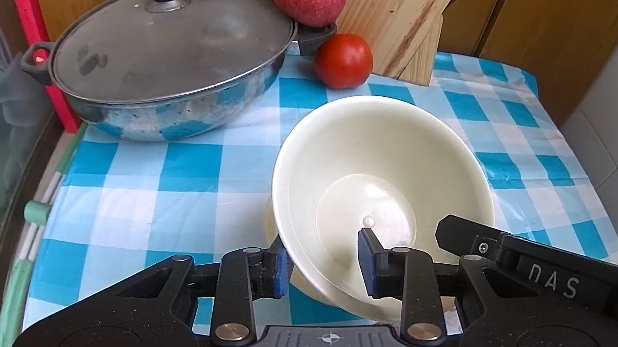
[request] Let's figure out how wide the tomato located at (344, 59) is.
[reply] ~6.8cm
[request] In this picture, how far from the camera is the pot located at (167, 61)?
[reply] ~23.1cm
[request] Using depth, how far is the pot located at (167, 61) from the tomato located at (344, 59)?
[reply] ~19.3cm
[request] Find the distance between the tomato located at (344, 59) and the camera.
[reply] ~35.2cm
